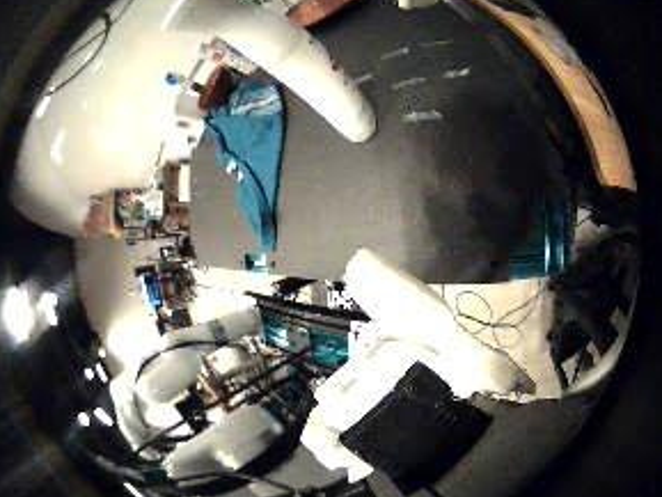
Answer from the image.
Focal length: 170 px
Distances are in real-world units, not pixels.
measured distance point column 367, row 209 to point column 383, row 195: 2.9 centimeters.
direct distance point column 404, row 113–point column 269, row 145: 26.2 centimeters.
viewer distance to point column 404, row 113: 18.0 centimeters.
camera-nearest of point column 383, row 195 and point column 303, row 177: Point column 383, row 195.
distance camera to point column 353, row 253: 25.0 centimeters.
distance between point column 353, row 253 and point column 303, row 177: 15.7 centimeters.
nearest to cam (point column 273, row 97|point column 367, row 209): Point column 367, row 209.
